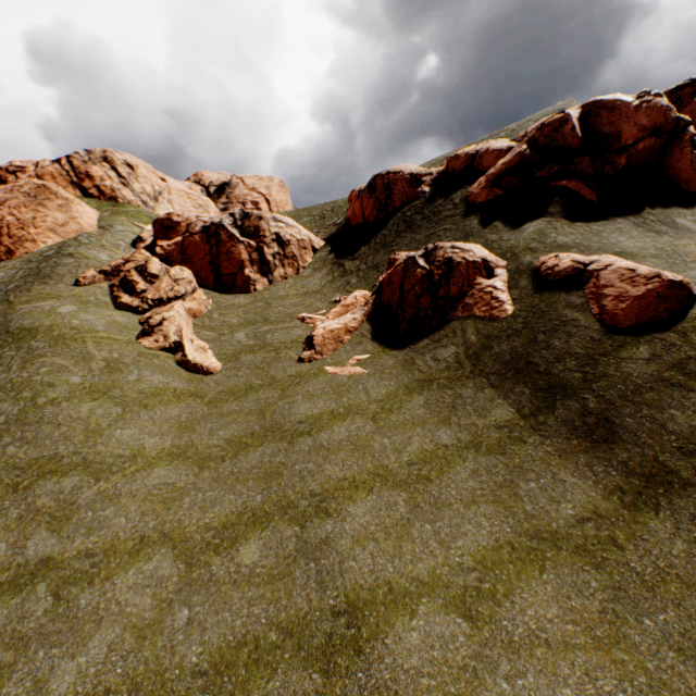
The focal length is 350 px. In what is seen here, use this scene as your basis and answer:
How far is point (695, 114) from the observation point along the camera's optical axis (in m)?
21.2

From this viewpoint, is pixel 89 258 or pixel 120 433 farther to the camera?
pixel 89 258

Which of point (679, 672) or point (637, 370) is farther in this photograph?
point (637, 370)

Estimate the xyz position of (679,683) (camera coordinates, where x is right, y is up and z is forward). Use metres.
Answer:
(5.59, -5.66, 5.88)

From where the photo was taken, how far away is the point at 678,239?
14.6m

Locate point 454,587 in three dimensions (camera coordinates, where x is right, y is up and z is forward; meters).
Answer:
(2.31, -5.22, 7.57)

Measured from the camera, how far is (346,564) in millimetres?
8180

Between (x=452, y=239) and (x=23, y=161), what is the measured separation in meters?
55.9

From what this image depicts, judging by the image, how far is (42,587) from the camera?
8.61 metres

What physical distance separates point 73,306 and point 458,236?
66.4 ft

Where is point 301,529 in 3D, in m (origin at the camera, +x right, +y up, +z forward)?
(-1.23, -4.82, 9.27)

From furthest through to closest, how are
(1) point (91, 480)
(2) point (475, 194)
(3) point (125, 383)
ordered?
(2) point (475, 194)
(3) point (125, 383)
(1) point (91, 480)

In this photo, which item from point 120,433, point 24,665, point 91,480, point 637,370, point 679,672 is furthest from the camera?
point 120,433

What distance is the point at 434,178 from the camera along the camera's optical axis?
1000 inches

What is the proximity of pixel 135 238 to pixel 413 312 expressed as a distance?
24733mm

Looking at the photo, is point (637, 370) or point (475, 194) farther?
point (475, 194)

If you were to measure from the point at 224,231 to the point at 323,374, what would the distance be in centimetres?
1584

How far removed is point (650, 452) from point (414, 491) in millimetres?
5928

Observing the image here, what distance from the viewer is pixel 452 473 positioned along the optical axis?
995 cm

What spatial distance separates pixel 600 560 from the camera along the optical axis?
7504mm

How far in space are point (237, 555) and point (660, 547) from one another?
9.68 metres

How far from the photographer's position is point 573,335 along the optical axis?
11.8 metres

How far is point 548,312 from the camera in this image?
509 inches
